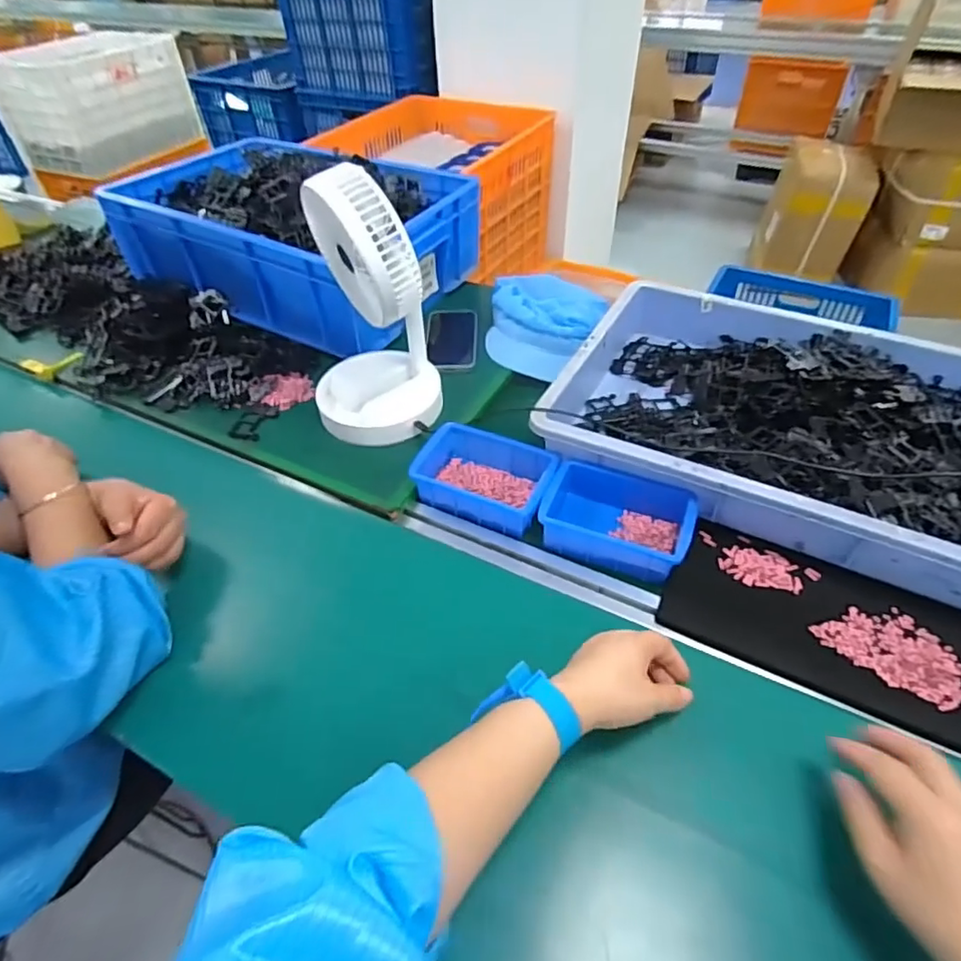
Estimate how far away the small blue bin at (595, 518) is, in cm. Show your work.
Edge pixels: (542, 499), (690, 543)
Physical size ≈ 16.5 cm
Size in the image = √((690 - 542)² + (543 - 499)²) = 154 px
Focal length ≈ 580 px
Distance from the camera = focal length · physical size / size in the image = 580 · 16.5 / 154 = 62.1 cm
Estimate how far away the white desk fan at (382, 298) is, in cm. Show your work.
Edge pixels: (360, 165), (380, 446)
Physical size ≈ 32.9 cm
Size in the image = √((380 - 360)² + (446 - 165)²) = 282 px
Distance from the camera = focal length · physical size / size in the image = 580 · 32.9 / 282 = 67.7 cm
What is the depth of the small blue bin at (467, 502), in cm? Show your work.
Edge pixels: (417, 453), (542, 498)
Physical size ≈ 15.5 cm
Size in the image = √((542 - 417)² + (498 - 453)²) = 133 px
Distance from the camera = focal length · physical size / size in the image = 580 · 15.5 / 133 = 67.6 cm
